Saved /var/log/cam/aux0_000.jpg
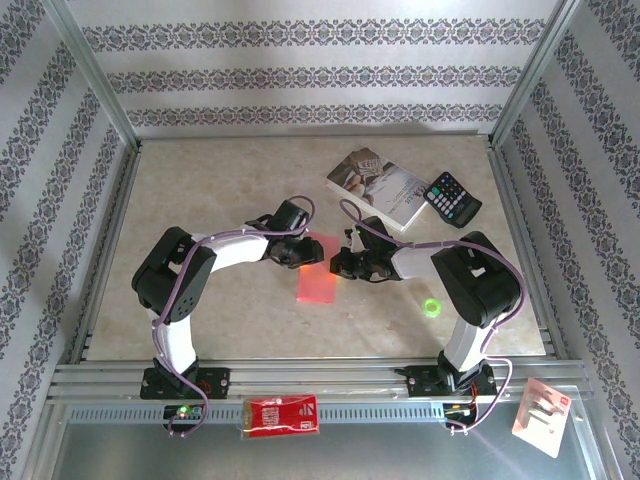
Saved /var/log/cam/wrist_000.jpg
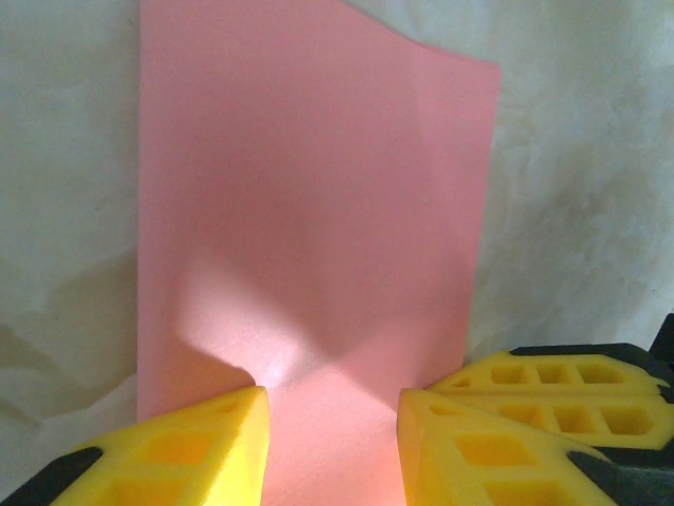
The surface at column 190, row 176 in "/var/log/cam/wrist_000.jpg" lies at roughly 7.9 cm from the camera.
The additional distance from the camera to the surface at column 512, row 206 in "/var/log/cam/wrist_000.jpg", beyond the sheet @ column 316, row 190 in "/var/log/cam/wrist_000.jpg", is 3.8 cm.
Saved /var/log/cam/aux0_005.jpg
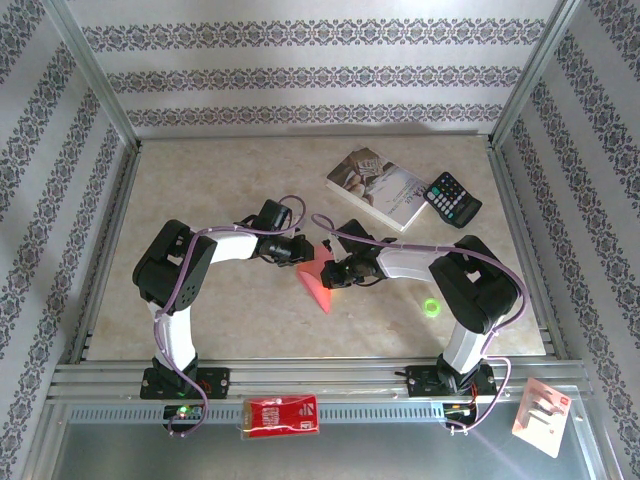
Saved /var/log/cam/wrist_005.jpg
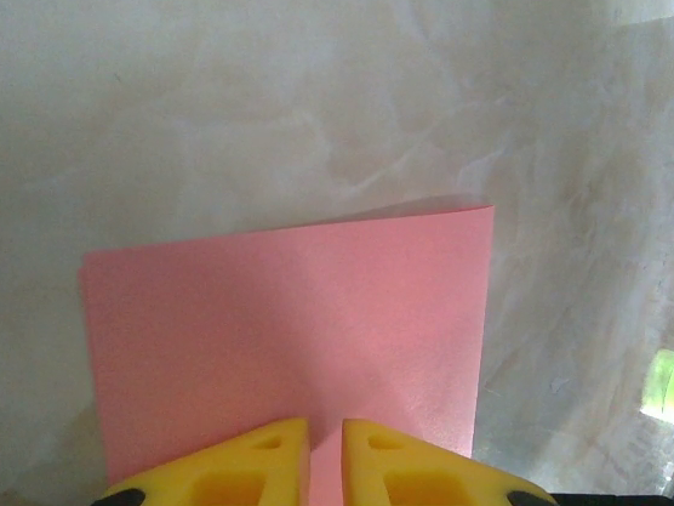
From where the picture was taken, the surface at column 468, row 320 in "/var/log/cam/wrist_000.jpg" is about 13.3 cm away.
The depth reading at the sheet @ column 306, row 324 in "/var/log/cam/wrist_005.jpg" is 8.9 cm.
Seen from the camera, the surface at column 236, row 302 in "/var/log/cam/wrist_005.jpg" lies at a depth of 7.8 cm.
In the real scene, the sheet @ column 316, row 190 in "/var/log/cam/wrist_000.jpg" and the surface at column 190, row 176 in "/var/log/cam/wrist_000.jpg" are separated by 2.8 cm, point to point.
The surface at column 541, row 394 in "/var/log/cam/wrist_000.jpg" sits 11.2 cm from the camera.
